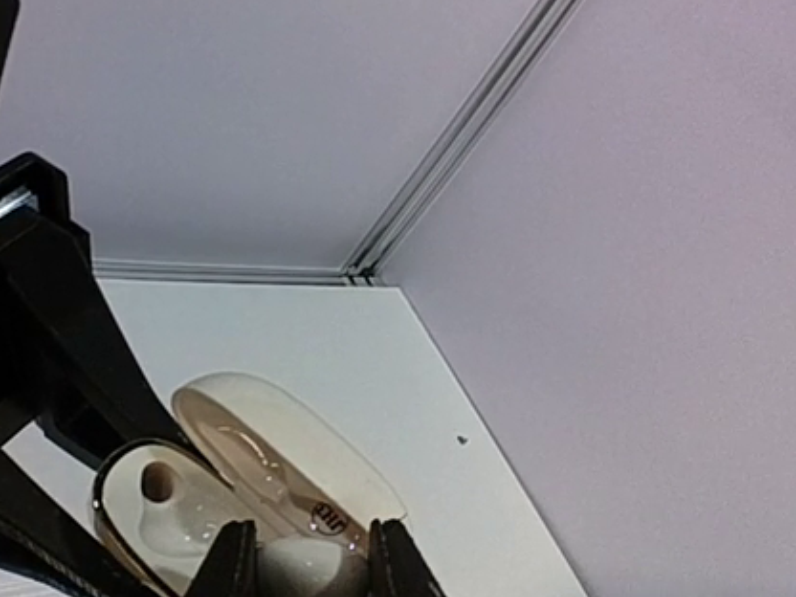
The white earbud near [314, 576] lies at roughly 8.0 centimetres from the camera.
